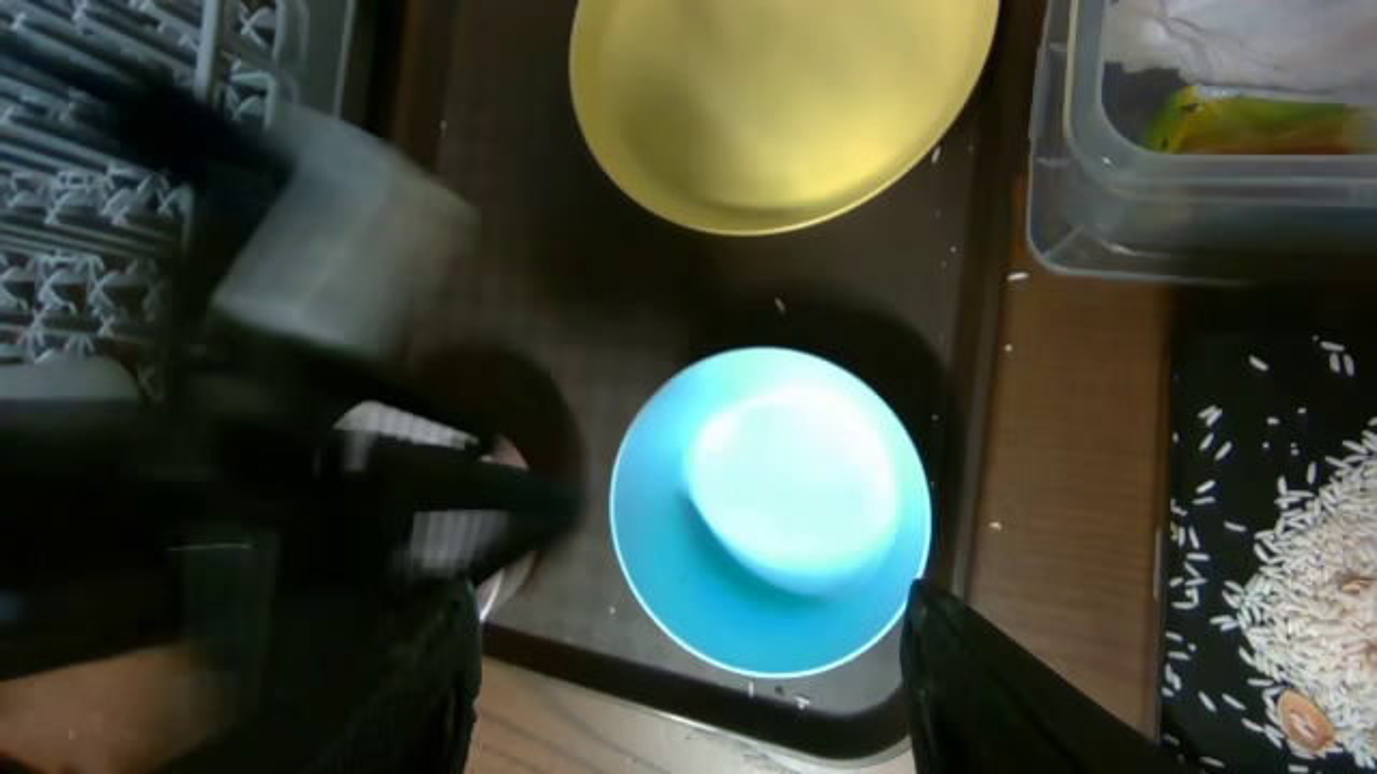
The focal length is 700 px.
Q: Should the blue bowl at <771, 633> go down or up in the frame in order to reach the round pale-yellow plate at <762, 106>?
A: up
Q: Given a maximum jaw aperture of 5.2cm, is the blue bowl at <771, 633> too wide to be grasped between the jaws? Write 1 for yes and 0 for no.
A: 1
